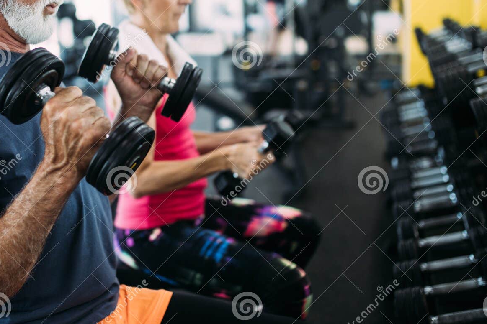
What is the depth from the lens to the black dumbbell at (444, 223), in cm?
221.1
